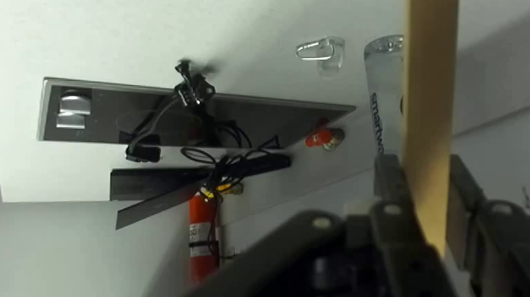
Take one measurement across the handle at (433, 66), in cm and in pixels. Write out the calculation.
Physical size ≈ 1.4 cm
Edge pixels: (404, 65), (455, 67)
Apparent size = √((455 - 404)² + (67 - 65)²) = 51 px
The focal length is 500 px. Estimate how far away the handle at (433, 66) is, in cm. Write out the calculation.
Depth = focal length · physical size / apparent size = 500 · 1.4 / 51 = 13.7 cm
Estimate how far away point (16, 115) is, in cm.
82.9
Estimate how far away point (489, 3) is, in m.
0.607
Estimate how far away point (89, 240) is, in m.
1.592
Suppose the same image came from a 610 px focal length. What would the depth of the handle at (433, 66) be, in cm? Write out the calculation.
Depth = focal length · physical size / apparent size = 610 · 1.4 / 51 = 16.7 cm
